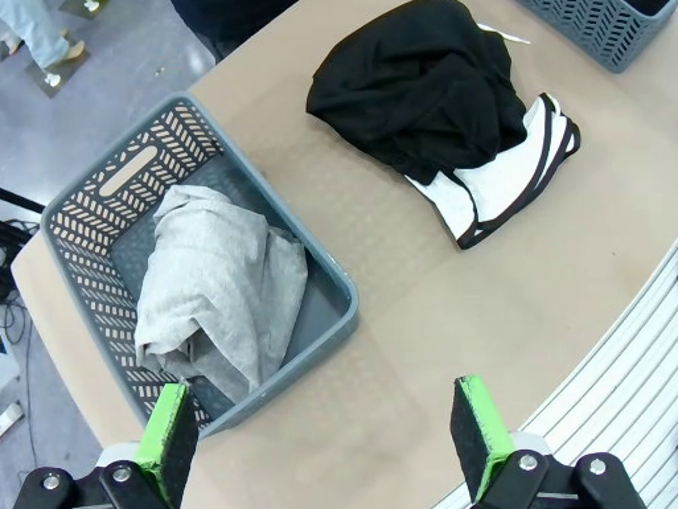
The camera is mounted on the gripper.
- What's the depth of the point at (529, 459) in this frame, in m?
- Roughly 0.096 m.
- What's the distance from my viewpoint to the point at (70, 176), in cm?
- Roughly 171.5 cm.
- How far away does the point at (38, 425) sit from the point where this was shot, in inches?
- Roughly 57.0 in.
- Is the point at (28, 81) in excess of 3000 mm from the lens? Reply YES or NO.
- NO.
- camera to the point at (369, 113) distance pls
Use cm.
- Roughly 50.1 cm.
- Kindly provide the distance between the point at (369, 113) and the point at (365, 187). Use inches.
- Roughly 3.4 in.
